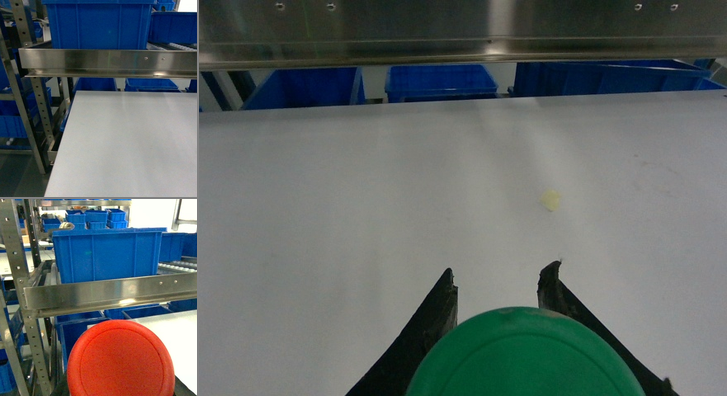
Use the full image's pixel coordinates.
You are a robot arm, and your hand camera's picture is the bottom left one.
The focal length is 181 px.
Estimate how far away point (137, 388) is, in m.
0.06
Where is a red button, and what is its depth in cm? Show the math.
Location: (121, 367)
Edges: (67, 365), (173, 365)
Apparent size = 173 - 67 = 106 px
Actual size ≈ 3.9 cm
Distance = focal length × actual size / apparent size = 181 × 3.9 / 106 = 6.7 cm
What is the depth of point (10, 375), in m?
0.92
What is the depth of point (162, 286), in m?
0.59
